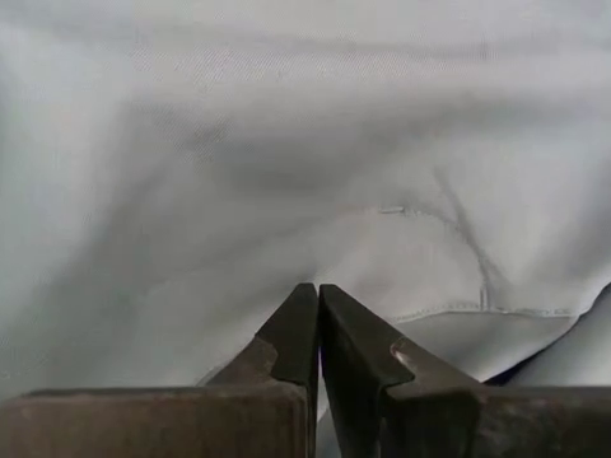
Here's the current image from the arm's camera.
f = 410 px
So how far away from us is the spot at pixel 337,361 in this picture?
about 3.2 inches
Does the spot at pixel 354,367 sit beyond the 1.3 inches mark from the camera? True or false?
true
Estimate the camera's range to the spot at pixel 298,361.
about 2.6 inches
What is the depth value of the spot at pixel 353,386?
about 2.9 inches
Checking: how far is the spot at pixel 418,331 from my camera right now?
about 5.3 inches
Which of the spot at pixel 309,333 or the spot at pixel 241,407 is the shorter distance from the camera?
the spot at pixel 241,407
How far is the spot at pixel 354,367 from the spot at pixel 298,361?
about 0.5 inches
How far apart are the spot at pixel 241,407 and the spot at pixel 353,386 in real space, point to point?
about 1.7 inches
